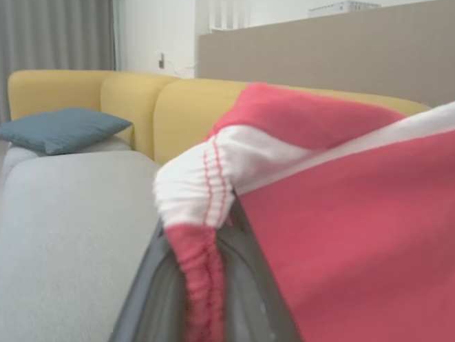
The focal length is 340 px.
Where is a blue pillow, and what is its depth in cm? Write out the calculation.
Position in the image: (52, 133)
Opposite edges: (10, 141), (125, 120)
Apparent size = √((125 - 10)² + (141 - 120)²) = 117 px
Physical size ≈ 52.5 cm
Distance = focal length × physical size / apparent size = 340 × 52.5 / 117 = 152.6 cm
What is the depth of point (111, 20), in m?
3.409
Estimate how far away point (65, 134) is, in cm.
146.7
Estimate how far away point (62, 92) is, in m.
2.524
